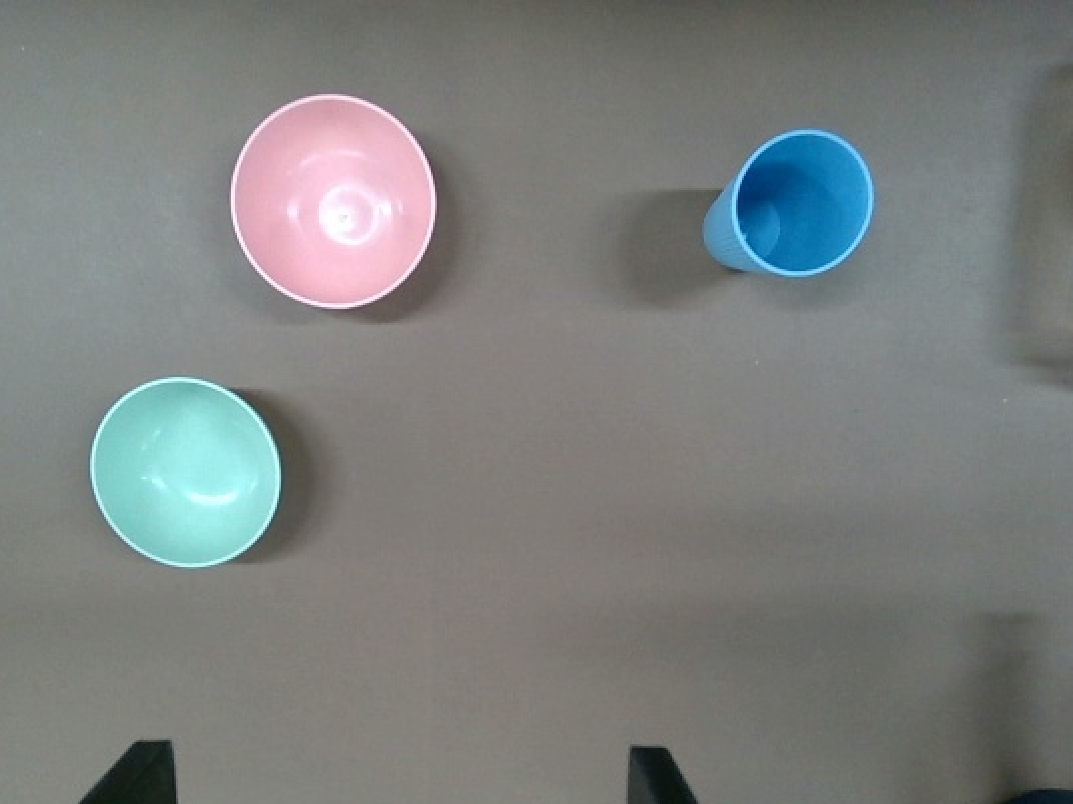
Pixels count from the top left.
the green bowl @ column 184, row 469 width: 0.14 m.
